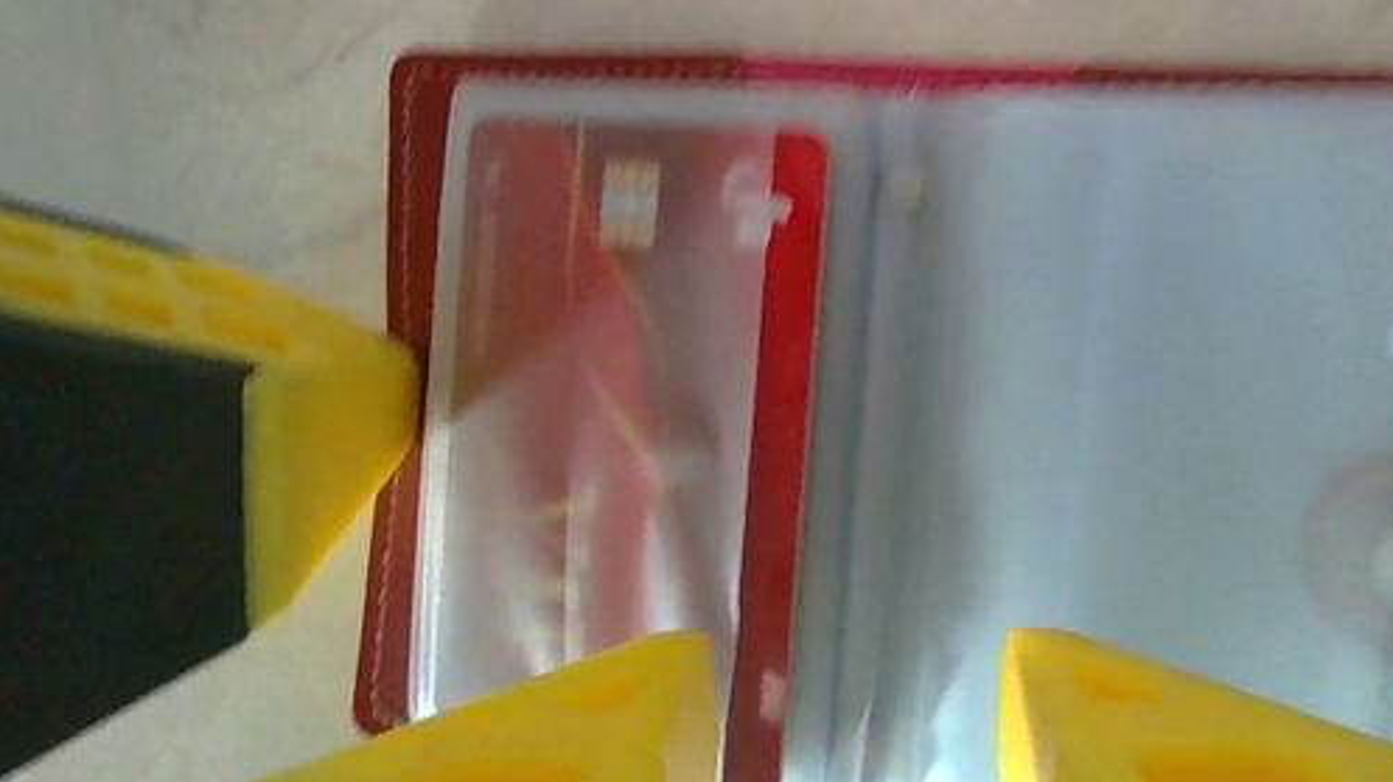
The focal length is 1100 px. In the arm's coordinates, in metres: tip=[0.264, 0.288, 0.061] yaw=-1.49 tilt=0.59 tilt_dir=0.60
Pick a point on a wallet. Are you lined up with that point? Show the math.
Wallet: pixel (853, 368)
Where the gripper would land: (956, 586)
Gap right in the image ≈ -0.014 m
Gap up in the image ≈ 0.024 m
Image right, in the arm's axes = (cos(yaw), sin(yaw)) = (cos(-1.49), sin(-1.49)) = (0.081, -0.997)
Image up, in the arm's axes = (-sin(yaw), cos(yaw)) = (0.997, 0.081)
Move = gap right * image right + gap up * image up = -0.014 * (0.081, -0.997) + 0.024 * (0.997, 0.081) = (0.023, 0.016) m
Target = tip + move = (0.264, 0.288) + (0.023, 0.016) = (0.287, 0.304) m
Length of the move = sqrt(0.023^2 + 0.016^2) = 0.028 m
Lined up (within 0.02 m)? 0.028 >= 0.02, so no
